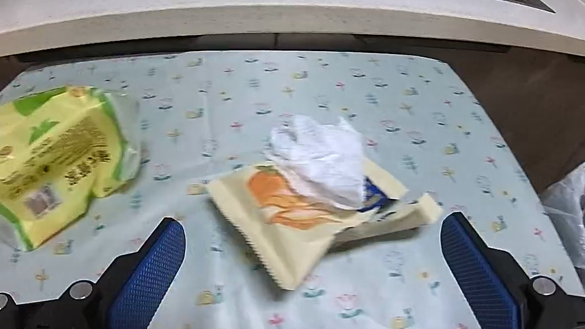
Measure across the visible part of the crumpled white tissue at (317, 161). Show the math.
Actual span ≈ 7.6 cm
Opposite edges: (268, 159), (364, 164)
Apparent span = √((364 - 268)² + (164 - 159)²) = 96 px
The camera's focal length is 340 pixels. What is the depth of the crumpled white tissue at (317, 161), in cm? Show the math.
Depth = focal length · actual span / apparent span = 340 · 7.6 / 96 = 26.9 cm
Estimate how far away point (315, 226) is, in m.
0.209
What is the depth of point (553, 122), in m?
0.726
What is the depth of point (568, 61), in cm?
57.4
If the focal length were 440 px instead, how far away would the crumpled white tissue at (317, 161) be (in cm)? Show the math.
Depth = focal length · actual span / apparent span = 440 · 7.6 / 96 = 34.8 cm
